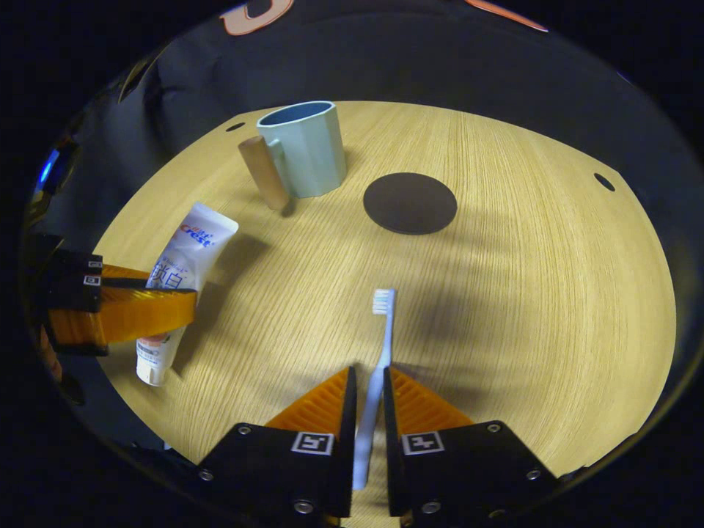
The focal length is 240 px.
Question: Need depth of the coaster at (411, 204) from the camera. In centimeters, please.
Answer: Estimated at 19.5 centimetres.

Question: How far apart, point to point, are pixel (320, 323) and the coaster at (411, 204), in centimeters?
Answer: Best guess: 13.4 centimetres.

Question: From the camera's viewpoint, is the cup at (302, 147) closer in than the white toothbrush at (373, 399)? (yes/no)
Answer: no

Question: If you stretched a string from the white toothbrush at (373, 399) straight to the cup at (302, 147), how long would it be, in centimeters?
Answer: Looks like 20.9 centimetres.

Question: please estimate depth for pixel (225, 424)
In centimeters, please.
Answer: About 11.4 centimetres from the camera.

Question: How far back from the lens is pixel (419, 292), in centimeters?
Answer: Roughly 15.3 centimetres.

Question: Say the depth of pixel (372, 196). In centimeters, please.
Answer: Somewhere near 20.6 centimetres.

